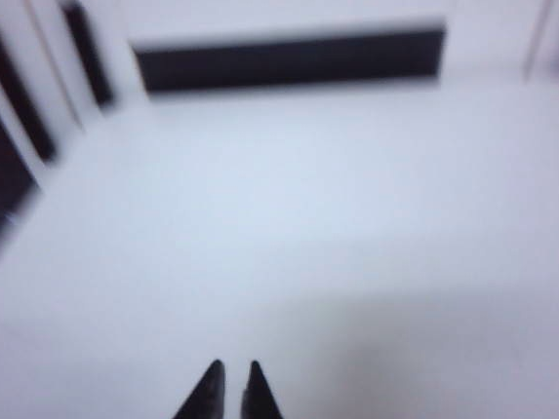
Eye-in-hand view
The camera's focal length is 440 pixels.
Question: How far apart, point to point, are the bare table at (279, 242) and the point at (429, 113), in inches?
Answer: 6.5 inches

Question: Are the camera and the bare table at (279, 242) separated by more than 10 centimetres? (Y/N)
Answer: Y

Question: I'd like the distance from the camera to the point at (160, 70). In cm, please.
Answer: 37.4 centimetres

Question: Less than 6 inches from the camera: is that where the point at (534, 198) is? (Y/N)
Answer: N

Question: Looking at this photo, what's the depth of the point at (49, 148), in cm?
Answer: 42.2 centimetres

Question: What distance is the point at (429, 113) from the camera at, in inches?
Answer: 12.9 inches

